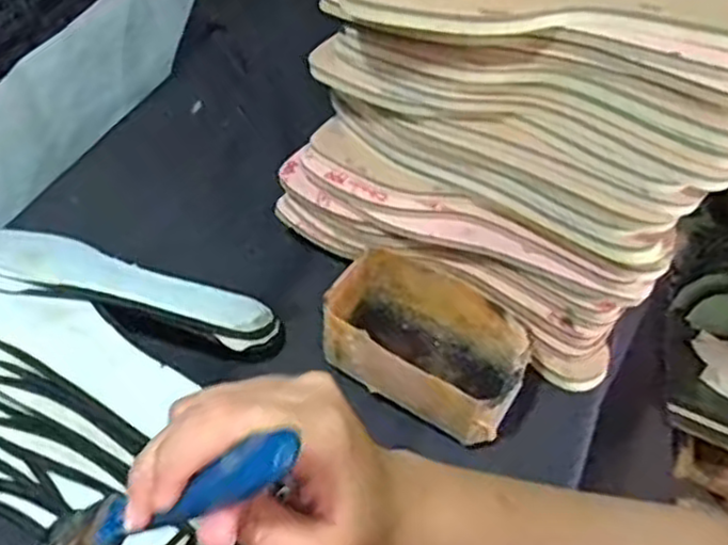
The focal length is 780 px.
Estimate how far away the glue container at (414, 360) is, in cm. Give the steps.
Opposite edges: (327, 289), (516, 396)
Real size ~ 14.0 cm
Apparent size = sqrt((516 - 327)**2 + (396 - 289)**2) = 217 px
Depth = focal length * real size / apparent size = 780 * 14.0 / 217 = 50.3 cm
